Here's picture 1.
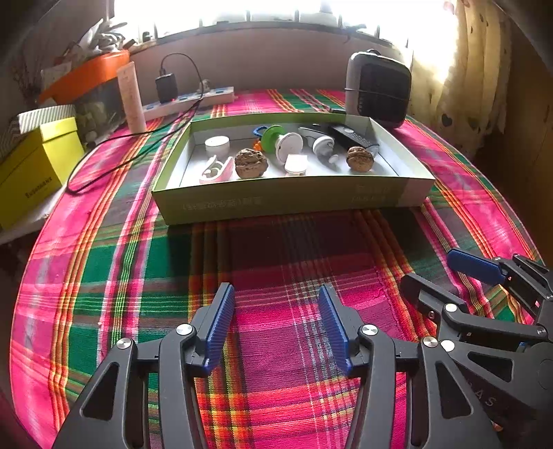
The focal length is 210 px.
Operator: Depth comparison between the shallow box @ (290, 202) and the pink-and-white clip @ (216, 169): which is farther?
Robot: the pink-and-white clip
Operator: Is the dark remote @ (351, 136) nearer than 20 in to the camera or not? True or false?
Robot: true
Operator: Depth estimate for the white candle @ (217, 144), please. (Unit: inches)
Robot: 8.1 in
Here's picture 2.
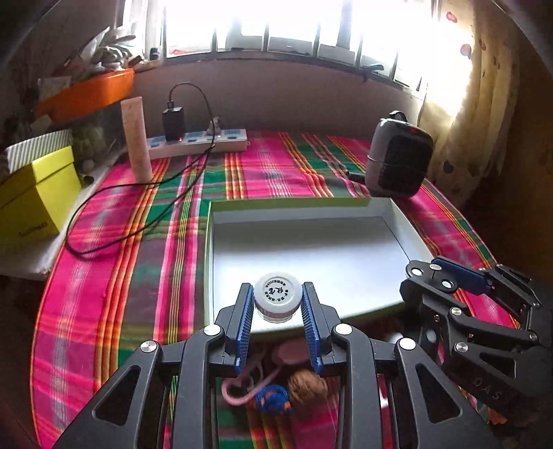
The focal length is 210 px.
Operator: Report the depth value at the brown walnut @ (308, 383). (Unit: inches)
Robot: 4.6 in
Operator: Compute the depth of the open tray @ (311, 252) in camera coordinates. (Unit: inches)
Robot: 9.0 in
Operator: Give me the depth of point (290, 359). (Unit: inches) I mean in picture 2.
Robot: 5.2 in
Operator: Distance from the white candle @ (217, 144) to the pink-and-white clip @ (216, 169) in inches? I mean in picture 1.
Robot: 1.8 in
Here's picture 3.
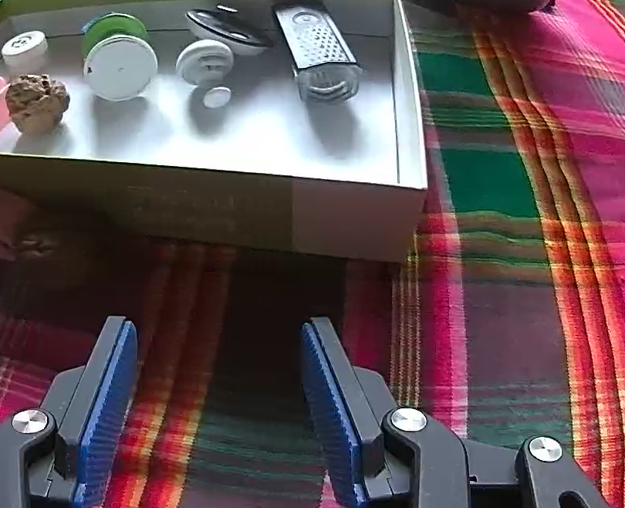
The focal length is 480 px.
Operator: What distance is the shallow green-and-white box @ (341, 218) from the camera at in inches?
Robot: 5.4 in
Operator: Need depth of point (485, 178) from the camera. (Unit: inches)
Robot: 7.0 in
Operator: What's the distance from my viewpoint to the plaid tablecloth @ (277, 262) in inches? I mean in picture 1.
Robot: 5.5 in
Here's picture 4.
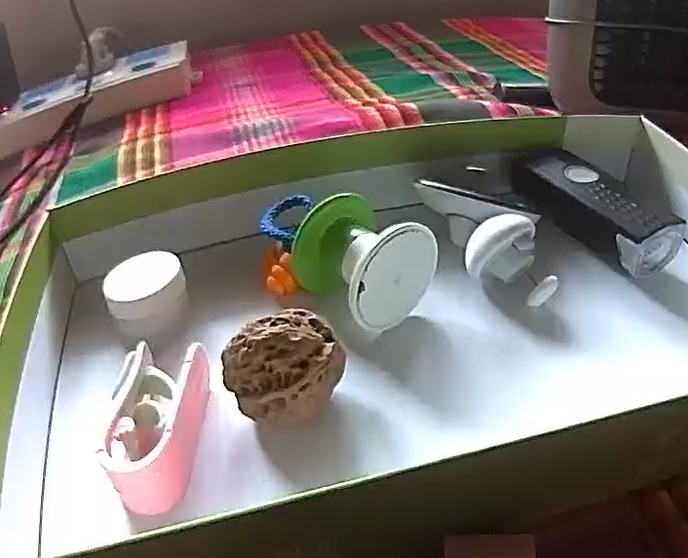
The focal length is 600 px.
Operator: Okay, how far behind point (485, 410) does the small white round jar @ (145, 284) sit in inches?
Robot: 1.2 in
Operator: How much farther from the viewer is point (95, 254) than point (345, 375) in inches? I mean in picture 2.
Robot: 5.4 in
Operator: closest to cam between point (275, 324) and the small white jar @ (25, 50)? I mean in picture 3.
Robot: point (275, 324)
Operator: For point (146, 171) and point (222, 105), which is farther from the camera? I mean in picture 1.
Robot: point (222, 105)
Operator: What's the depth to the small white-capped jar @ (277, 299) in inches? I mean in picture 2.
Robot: 4.2 in
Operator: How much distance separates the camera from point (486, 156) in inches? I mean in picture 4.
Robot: 9.0 in
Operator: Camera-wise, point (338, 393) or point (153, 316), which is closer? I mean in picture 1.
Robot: point (338, 393)
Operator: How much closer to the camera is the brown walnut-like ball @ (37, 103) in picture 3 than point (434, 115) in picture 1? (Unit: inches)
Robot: 14.2 in
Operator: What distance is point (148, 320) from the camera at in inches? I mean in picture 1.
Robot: 4.3 in
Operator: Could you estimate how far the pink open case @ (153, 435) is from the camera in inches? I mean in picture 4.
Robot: 5.5 in
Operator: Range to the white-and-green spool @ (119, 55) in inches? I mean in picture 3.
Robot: 7.1 in
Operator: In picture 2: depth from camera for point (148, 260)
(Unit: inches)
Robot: 7.9 in
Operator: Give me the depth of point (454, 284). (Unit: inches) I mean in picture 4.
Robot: 7.7 in
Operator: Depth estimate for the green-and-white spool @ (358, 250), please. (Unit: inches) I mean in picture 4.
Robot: 6.7 in
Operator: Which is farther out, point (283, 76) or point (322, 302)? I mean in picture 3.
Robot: point (283, 76)
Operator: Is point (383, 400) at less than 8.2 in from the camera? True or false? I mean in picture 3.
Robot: true
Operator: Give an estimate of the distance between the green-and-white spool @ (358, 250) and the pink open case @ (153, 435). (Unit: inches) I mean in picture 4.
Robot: 2.9 in
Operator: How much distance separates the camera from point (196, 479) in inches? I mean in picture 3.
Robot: 4.5 in
